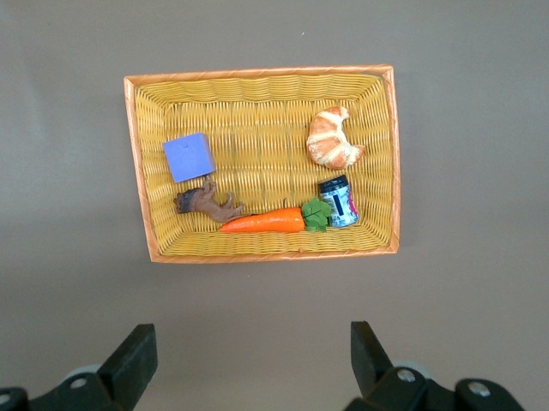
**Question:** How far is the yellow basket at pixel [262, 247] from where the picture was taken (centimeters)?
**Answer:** 53 cm

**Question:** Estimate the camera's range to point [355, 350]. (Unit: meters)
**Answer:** 0.14 m

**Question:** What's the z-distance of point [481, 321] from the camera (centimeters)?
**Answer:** 59 cm

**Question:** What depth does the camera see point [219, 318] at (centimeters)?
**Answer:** 59 cm

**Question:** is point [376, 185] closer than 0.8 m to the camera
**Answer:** yes

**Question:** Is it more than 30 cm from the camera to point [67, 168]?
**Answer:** yes

